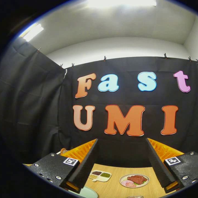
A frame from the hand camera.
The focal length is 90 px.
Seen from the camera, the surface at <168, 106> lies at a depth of 0.60 m.
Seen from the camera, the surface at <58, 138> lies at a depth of 0.95 m.
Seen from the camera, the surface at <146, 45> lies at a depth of 1.18 m.
